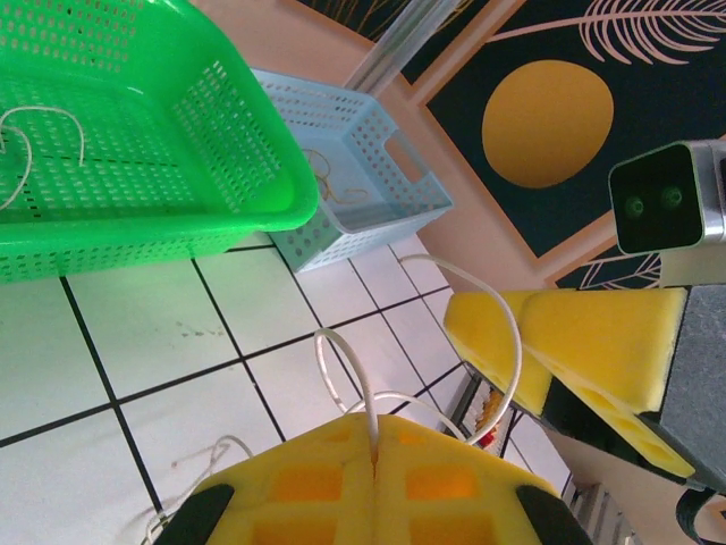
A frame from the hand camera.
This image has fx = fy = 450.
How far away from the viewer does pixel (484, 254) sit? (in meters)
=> 0.705 meters
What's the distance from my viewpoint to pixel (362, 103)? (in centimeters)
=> 64.4 centimeters
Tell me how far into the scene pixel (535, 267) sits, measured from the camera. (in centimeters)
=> 66.4 centimeters
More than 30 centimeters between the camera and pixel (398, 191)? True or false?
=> true
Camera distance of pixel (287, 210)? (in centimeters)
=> 33.9 centimeters
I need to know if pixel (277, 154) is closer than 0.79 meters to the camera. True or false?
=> true
